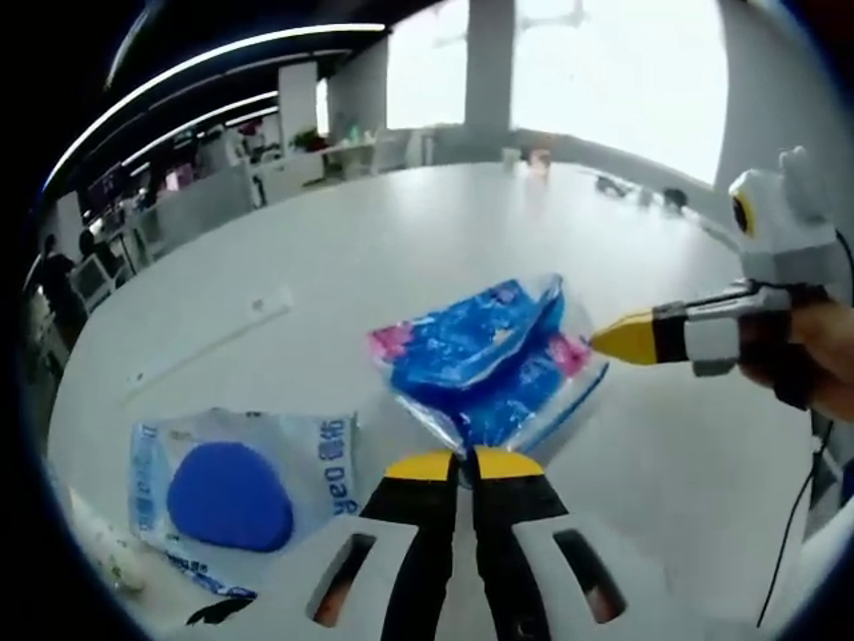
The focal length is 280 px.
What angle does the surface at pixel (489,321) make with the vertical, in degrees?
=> 86 deg
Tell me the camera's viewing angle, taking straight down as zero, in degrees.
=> 50 deg
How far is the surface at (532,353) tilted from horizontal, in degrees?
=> 38 deg
